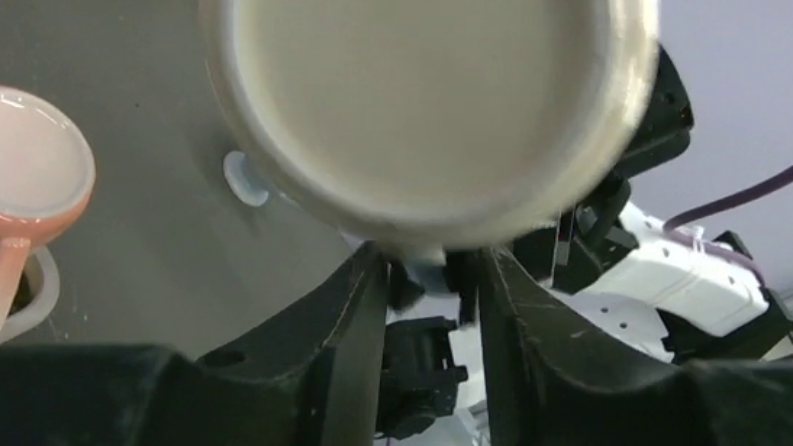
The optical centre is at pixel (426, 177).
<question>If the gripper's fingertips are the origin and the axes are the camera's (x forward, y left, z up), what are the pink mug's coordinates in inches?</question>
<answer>(5.0, 7.9, 1.1)</answer>
